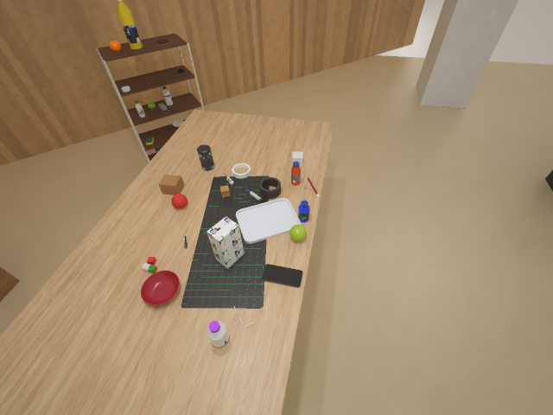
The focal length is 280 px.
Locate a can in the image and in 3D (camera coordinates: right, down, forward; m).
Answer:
(206, 157), at (-0.348, -0.245, 1.388)

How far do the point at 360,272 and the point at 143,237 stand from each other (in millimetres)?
1414

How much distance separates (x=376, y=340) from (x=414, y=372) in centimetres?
23.4

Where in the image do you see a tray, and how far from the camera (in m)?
[266, 220], 1.211 m

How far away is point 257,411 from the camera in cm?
75.9

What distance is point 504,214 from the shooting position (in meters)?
2.258

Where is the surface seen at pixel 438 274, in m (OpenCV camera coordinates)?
(1.105, 0.457, 1.918)

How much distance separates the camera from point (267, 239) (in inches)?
45.18

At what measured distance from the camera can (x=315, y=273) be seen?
1.949m

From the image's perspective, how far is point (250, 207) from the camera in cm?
125.0

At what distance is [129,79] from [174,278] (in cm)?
209.1

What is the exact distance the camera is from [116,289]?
101.5 cm

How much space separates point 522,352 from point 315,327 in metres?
1.152

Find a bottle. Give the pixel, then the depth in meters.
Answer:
(218, 335), 0.806 meters

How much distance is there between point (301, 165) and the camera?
1451 millimetres

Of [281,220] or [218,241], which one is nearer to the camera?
[218,241]

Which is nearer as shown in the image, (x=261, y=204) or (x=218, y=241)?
(x=218, y=241)

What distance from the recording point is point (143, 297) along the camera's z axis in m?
0.954

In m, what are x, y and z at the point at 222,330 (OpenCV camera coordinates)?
(-0.157, 0.357, 0.816)

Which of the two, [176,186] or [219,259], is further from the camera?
[176,186]
